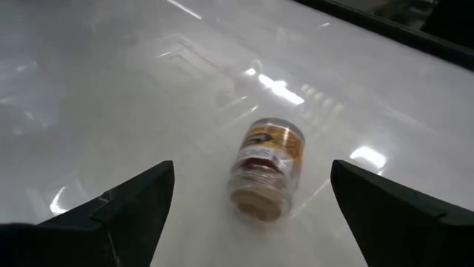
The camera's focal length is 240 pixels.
How big is the gap between the gripper tips and the small round spice jar at 267,167, in mm? Digits only.
20
